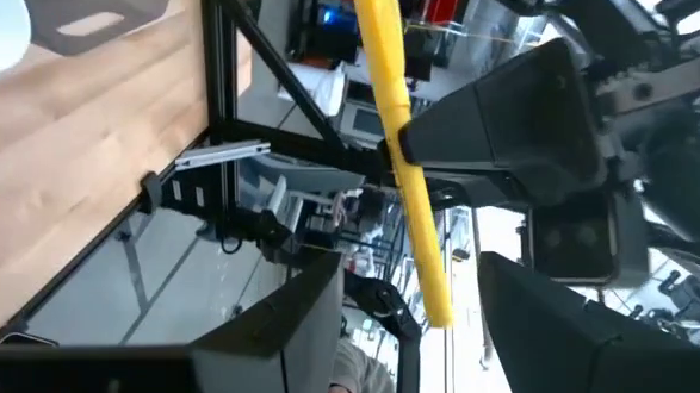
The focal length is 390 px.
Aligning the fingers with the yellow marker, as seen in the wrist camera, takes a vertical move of 7 cm up.
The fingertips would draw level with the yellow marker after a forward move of 4 cm.
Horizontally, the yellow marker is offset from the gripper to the left.
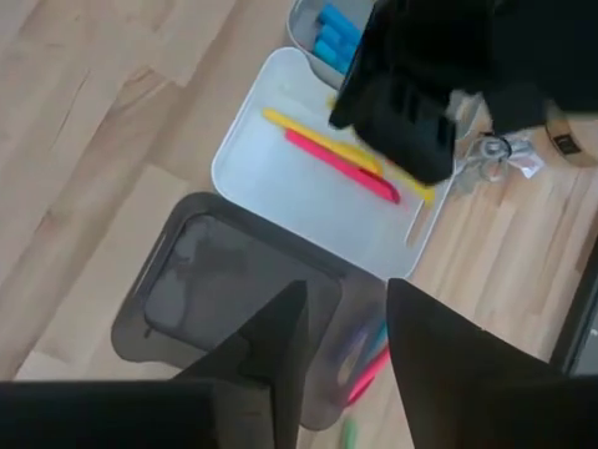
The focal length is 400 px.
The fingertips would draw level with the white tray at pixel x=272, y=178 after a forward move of 30 cm.
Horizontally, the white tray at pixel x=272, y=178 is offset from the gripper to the left.
